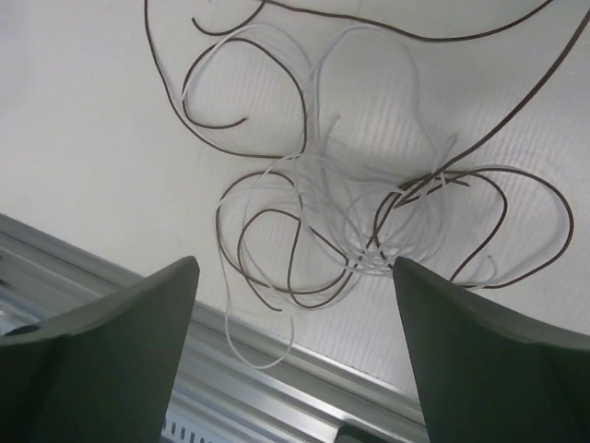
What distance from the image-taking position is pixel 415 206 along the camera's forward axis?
22.7 cm

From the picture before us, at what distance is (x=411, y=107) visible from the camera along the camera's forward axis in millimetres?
214

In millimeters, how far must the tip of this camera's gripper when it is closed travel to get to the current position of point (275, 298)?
136

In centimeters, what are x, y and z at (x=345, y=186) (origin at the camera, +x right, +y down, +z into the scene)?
(3.3, -2.6, 23.9)

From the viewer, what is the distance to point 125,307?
91mm

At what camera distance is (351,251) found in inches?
9.79

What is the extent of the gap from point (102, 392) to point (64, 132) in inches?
11.94

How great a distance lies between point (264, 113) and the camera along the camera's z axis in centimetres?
24.6

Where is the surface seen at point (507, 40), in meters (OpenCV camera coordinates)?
(0.113, -0.100, 0.191)

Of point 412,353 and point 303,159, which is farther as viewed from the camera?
point 303,159

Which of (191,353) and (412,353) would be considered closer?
(412,353)

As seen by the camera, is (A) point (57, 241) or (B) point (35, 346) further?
(A) point (57, 241)

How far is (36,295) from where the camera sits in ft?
1.238

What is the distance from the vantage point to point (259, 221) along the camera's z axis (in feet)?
0.876

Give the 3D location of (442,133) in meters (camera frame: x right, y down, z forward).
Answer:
(0.087, -0.055, 0.212)

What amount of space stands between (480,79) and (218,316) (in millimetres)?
254

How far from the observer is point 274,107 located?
9.53 inches

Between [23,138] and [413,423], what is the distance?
1.355 ft

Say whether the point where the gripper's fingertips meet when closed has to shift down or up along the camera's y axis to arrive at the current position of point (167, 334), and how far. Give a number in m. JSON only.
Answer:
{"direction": "down", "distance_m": 0.018}

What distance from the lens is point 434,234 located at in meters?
0.228

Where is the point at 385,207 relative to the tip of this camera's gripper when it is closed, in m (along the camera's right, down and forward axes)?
(0.060, -0.030, 0.084)

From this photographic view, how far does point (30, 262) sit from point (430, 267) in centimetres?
38.6

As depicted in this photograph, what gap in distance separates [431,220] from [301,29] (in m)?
0.145

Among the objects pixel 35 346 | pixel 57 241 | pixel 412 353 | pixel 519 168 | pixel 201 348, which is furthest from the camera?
pixel 57 241

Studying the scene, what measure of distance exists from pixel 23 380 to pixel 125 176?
0.269 metres

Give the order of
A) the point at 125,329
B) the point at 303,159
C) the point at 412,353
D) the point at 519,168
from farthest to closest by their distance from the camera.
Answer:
1. the point at 303,159
2. the point at 519,168
3. the point at 412,353
4. the point at 125,329

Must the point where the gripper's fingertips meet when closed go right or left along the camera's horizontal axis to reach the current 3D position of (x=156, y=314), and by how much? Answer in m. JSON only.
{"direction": "left", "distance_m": 0.041}
